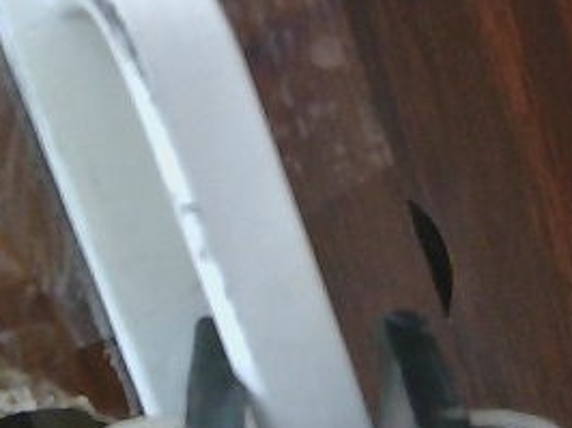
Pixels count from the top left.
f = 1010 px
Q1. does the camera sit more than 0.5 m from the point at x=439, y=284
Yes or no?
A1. no

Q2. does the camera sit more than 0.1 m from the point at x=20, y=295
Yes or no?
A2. yes

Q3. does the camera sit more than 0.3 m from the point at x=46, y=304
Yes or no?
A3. no

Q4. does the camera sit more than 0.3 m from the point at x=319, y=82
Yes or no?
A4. no

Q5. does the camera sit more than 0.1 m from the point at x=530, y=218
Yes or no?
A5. yes

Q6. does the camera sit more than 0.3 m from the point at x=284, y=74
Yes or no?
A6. no

